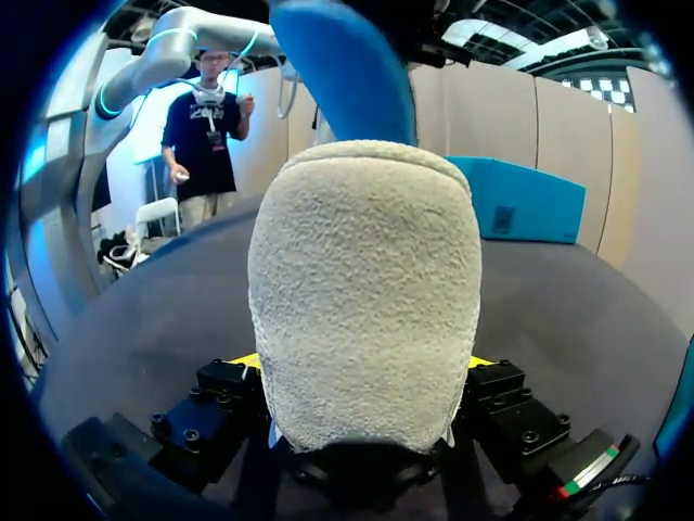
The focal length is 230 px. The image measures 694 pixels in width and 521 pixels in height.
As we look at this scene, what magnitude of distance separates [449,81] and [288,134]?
1.417 meters

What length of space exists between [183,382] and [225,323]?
69 millimetres

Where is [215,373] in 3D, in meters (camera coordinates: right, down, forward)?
(-0.053, 0.039, 0.064)

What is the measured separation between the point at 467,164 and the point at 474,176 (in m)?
0.037

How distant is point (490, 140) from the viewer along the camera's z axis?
4.694 ft

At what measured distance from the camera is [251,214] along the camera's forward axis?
1.765 feet

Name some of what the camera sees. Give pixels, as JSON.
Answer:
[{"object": "blue underside", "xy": [348, 71]}]

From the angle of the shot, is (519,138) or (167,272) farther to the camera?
(519,138)

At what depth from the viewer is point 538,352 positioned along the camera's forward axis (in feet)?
0.434

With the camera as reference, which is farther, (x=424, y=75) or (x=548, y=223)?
(x=424, y=75)

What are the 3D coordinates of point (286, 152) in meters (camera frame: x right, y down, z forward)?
(-0.649, -0.983, 1.712)

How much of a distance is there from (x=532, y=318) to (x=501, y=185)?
0.248m

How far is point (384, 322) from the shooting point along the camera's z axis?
53 millimetres

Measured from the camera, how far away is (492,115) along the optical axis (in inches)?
51.98

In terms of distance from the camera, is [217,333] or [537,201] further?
[537,201]

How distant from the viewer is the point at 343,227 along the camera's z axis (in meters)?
0.052

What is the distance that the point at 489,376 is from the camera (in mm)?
67

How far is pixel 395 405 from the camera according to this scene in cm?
5.1
